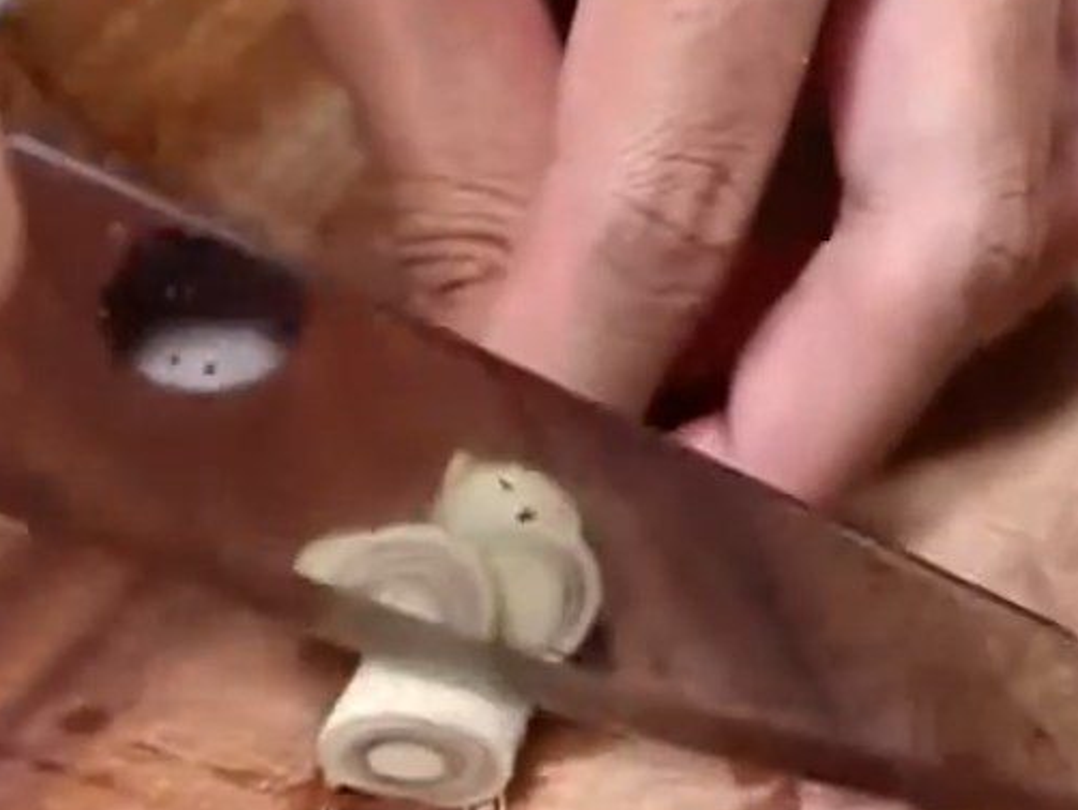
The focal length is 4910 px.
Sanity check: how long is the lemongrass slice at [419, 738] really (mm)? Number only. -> 19
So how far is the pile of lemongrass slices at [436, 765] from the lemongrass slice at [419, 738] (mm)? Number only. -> 5
